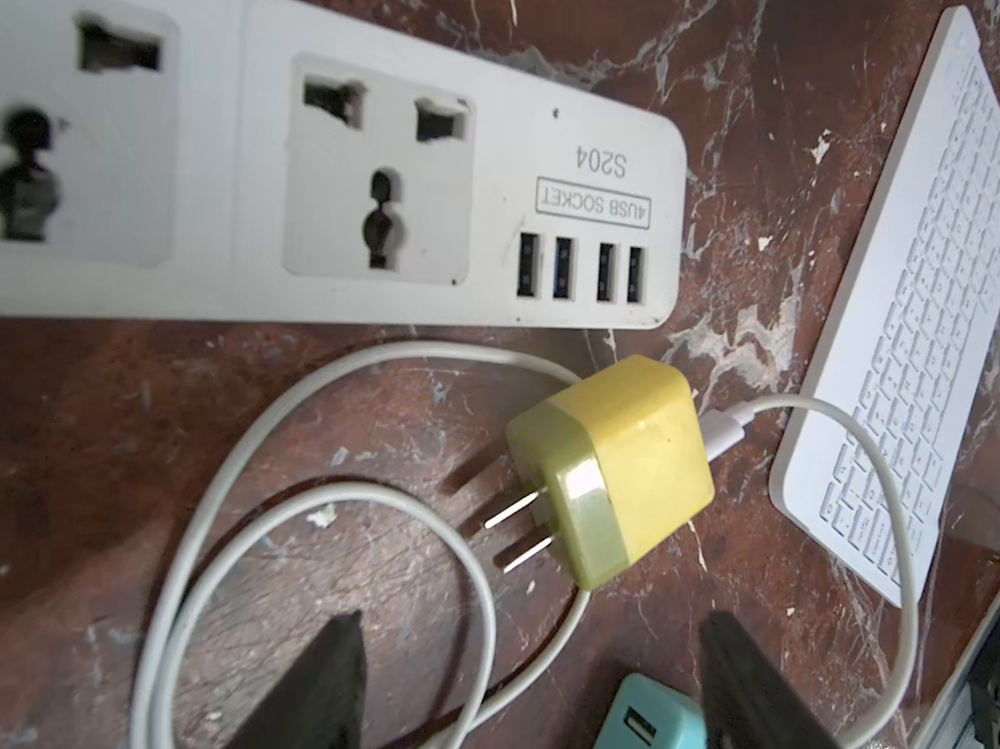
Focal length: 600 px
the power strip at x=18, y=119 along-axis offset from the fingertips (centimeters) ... 1.8
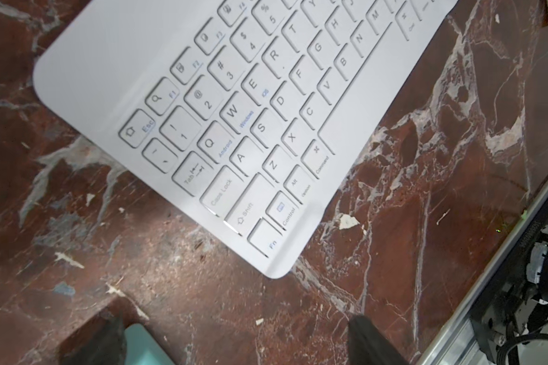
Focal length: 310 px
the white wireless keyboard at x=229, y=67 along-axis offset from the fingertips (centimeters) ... 8.6
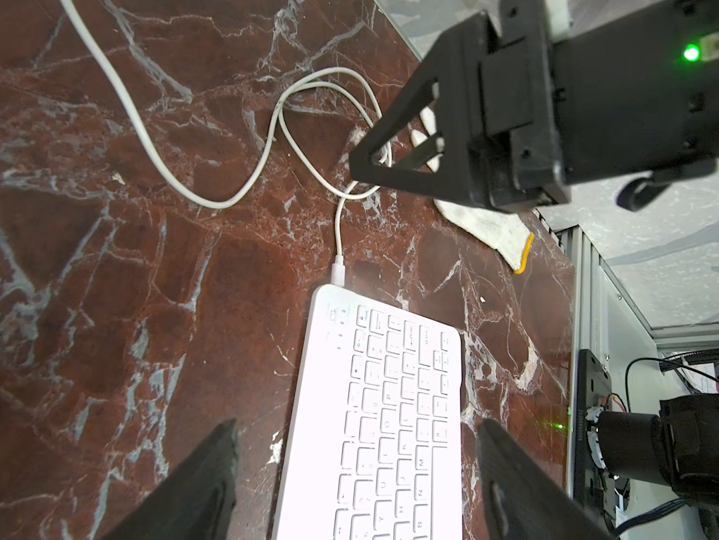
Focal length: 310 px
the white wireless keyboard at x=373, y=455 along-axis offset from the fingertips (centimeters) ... 6.9
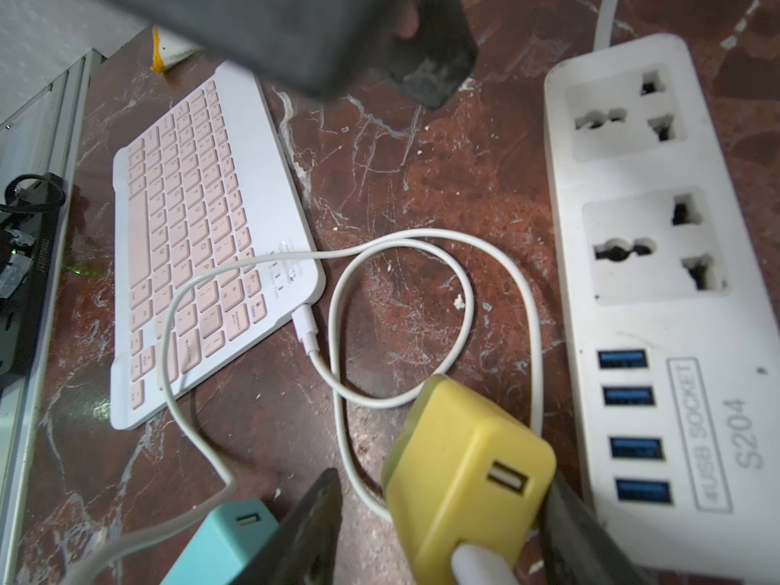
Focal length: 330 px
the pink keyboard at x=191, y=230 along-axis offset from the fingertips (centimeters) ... 15.3
